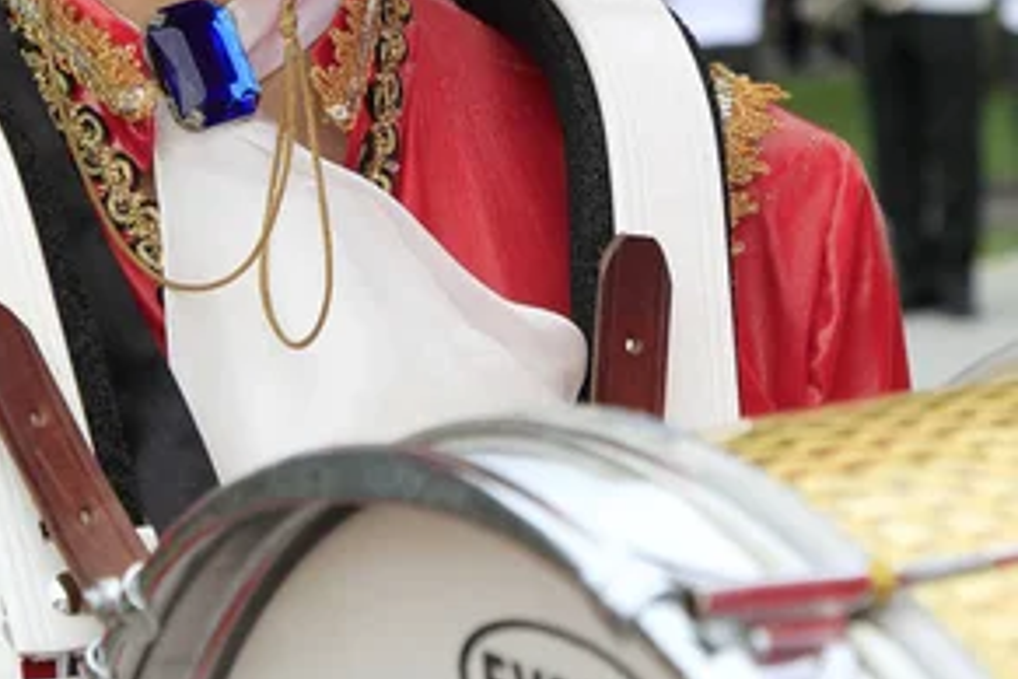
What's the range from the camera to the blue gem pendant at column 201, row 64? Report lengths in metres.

1.42 metres

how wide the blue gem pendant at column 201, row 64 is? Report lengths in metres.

0.03 metres

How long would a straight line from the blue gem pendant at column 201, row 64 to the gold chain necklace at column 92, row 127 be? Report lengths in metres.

0.05 metres

